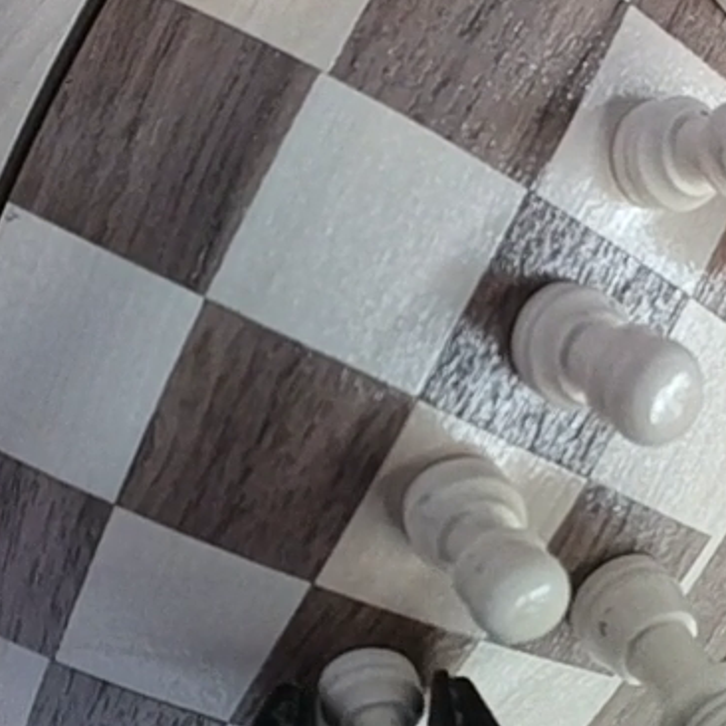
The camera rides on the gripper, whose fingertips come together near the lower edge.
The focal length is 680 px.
Between the upright white pawn seen at (371, 713) and the board seen at (336, 227), the end effector is closest to the upright white pawn.
